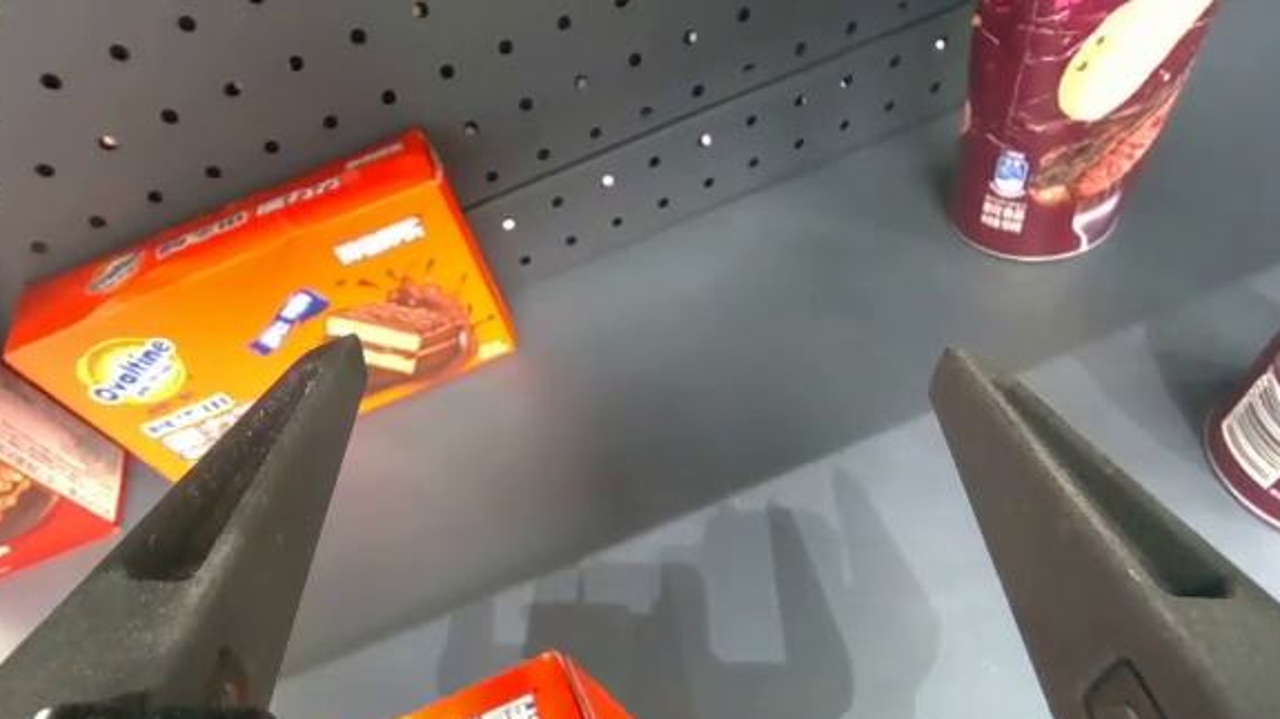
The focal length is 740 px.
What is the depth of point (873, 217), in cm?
34.7
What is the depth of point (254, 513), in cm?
8.7
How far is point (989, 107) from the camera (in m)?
0.270
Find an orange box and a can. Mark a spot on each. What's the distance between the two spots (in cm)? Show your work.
Orange box: pixel (156, 335), depth: about 27.0 cm
Can: pixel (1082, 63), depth: about 24.3 cm
Offset across the image: about 33.6 cm
Depth offset = 27.0 - 24.3 = 2.7 cm
Straight-line distance = sqrt(offset across the image^2 + depth offset^2) = sqrt(33.6^2 + 2.7^2) = 33.7 cm
